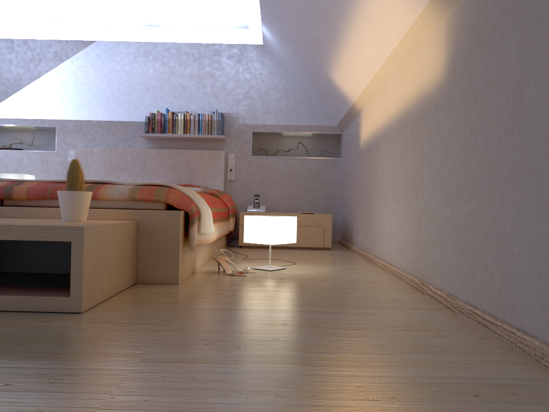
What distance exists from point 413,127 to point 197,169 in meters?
3.13

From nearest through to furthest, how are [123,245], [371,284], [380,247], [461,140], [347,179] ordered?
1. [461,140]
2. [123,245]
3. [371,284]
4. [380,247]
5. [347,179]

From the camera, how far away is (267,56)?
5340 mm

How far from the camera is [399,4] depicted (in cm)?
232

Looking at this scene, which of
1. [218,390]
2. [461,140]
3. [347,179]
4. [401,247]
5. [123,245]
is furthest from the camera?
[347,179]

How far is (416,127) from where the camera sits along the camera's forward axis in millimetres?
2476

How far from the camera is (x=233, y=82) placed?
17.5 feet

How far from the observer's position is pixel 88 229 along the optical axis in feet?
5.60

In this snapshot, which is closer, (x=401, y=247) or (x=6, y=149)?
(x=401, y=247)

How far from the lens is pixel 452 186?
1950 mm

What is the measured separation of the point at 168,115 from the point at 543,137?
4360 mm

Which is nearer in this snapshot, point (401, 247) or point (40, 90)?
point (401, 247)

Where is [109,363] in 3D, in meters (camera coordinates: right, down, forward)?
(-0.40, 0.38, 1.16)

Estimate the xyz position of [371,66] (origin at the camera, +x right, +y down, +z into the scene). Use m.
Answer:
(0.65, -0.94, 3.20)

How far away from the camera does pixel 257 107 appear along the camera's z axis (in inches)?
210

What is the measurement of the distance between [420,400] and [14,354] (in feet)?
3.25

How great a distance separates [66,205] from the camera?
2.03m

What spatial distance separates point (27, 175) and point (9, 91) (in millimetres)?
1159

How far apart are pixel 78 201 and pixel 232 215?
2271 millimetres

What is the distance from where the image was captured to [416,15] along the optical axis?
2266 millimetres

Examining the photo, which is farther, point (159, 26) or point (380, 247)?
point (159, 26)

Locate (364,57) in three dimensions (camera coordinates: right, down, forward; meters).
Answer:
(0.60, -1.00, 3.18)

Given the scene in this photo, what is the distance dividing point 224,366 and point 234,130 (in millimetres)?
4375
